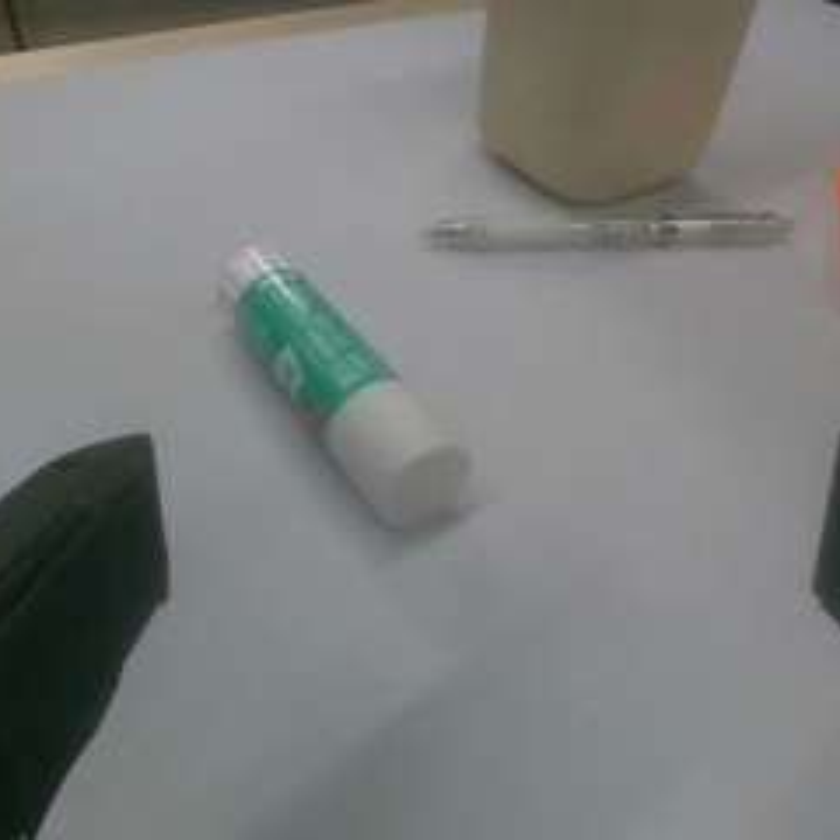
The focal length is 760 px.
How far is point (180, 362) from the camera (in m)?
0.224
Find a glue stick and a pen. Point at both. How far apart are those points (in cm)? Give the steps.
Glue stick: pixel (397, 453), depth ≈ 17.2 cm
Pen: pixel (729, 229), depth ≈ 29.2 cm
Offset across the image ≈ 14.9 cm
Depth offset = 29.2 − 17.2 = 12.0 cm
Straight-line distance = √(offset across the image² + depth offset²) = √(14.9² + 12.0²) = 19.1 cm
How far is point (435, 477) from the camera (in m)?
0.178
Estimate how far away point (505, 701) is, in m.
0.156
